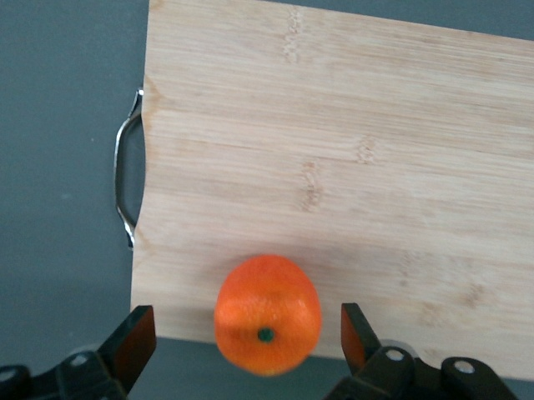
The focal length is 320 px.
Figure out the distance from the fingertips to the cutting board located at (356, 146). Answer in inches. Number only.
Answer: 5.2
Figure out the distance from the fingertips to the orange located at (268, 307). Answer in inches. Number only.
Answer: 0.7
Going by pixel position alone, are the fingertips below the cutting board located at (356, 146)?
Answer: yes
